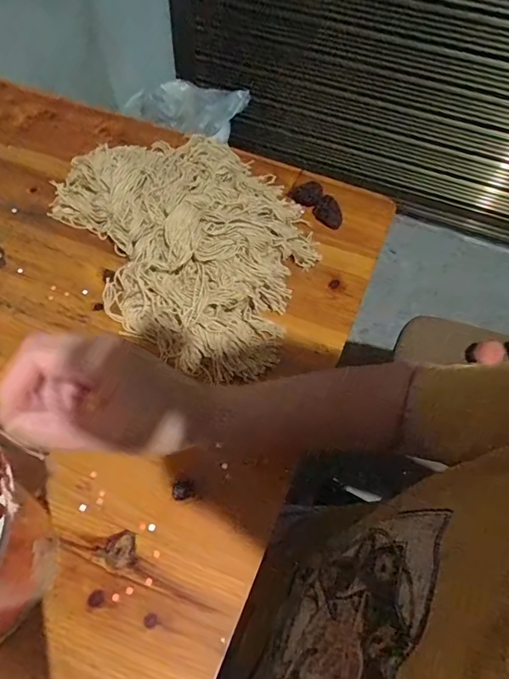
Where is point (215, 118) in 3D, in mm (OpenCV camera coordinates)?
(-114, -652, 1289)

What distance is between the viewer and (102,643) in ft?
1.077

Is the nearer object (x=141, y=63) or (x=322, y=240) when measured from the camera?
(x=322, y=240)

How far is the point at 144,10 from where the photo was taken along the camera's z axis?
1.152 metres

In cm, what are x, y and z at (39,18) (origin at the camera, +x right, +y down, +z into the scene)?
(-55.1, -82.0, 111.7)

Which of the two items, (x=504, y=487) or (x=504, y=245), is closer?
(x=504, y=487)

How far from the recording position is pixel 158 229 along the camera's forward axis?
0.484m

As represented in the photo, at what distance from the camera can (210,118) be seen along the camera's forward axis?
1.289 m

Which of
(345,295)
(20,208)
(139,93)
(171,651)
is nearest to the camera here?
(171,651)

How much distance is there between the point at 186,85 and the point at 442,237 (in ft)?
3.044

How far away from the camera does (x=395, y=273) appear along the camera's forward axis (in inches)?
56.35

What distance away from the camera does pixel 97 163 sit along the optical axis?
1.832 ft

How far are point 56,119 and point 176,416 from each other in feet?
2.028

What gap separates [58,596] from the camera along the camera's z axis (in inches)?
13.46

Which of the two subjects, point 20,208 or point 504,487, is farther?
point 20,208

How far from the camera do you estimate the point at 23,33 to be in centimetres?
113.8

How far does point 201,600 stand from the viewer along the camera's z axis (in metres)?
0.346

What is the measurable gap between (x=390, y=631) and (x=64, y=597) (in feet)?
0.808

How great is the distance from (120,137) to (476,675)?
2.406 ft

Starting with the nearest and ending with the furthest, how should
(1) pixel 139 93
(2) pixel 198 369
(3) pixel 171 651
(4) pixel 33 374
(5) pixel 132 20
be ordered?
(4) pixel 33 374 → (3) pixel 171 651 → (2) pixel 198 369 → (5) pixel 132 20 → (1) pixel 139 93

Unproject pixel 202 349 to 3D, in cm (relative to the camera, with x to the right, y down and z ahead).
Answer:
(-5.4, 1.0, 44.6)

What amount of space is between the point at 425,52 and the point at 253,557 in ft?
1.298

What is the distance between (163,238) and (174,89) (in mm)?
952
